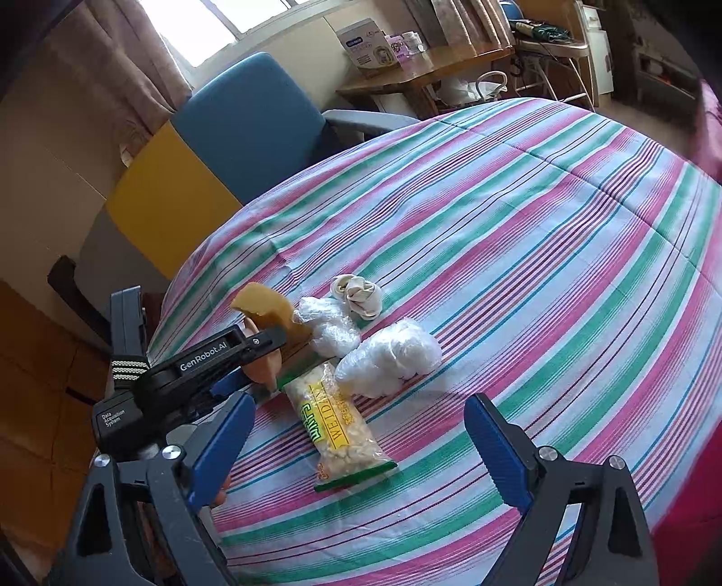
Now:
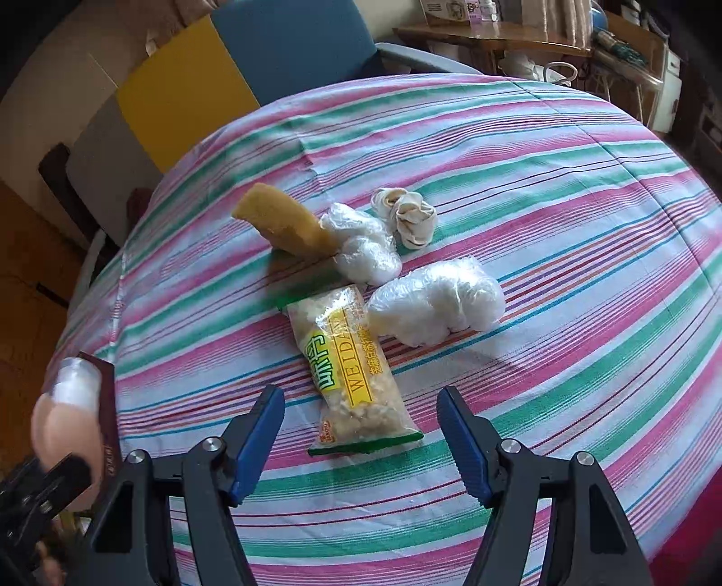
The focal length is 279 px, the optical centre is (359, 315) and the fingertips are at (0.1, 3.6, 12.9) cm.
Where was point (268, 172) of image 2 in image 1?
[252, 276]
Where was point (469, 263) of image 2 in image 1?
[402, 324]
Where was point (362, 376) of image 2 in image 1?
[340, 427]
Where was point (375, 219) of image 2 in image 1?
[333, 305]
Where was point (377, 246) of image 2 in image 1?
[335, 328]
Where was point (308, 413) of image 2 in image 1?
[313, 462]
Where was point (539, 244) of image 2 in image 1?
[473, 282]
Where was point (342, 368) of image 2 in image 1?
[325, 424]
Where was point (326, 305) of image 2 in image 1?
[309, 380]
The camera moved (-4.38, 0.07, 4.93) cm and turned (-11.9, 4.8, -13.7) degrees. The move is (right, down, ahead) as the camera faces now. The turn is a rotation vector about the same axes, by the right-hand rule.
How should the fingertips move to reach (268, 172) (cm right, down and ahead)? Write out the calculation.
Match in image 1: (252, 276)
Lens distortion: too large to triangulate
Estimated depth ≈ 27.3 cm
Right of the camera ≈ -10.2 cm
Down from the camera ≈ -16.1 cm
Offset = (right, down, depth) - fingertips = (-10.2, -16.1, 27.3) - (0.1, 3.6, 12.9) = (-10.3, -19.7, 14.4) cm
Is that point where the fingertips would close? no
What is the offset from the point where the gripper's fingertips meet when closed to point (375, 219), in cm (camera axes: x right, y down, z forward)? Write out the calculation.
Match in image 1: (333, 305)
Lens distortion: small
Corrected for the turn = (333, 305) rotated by (11.9, -4.8, 13.7) degrees = (318, 237)
Parallax in x = 318 - 375 = -57 px
Pixels from centre = 318 - 359 = -41 px
Depth = (focal length · move right - pixels from centre · move ahead) / parallax = (279 · (-4.38) - (-41) · 4.93) / (-57) = (-1222.02 - (-202.13)) / (-57) = -1019.89 / (-57) = 17.9 cm
Right of the camera ≈ 1.1 cm
Down from the camera ≈ -6.4 cm
Offset = (right, down, depth) - fingertips = (1.1, -6.4, 17.9) - (0.1, 3.6, 12.9) = (1.0, -10.0, 5.0) cm
Is that point where the fingertips would close? no
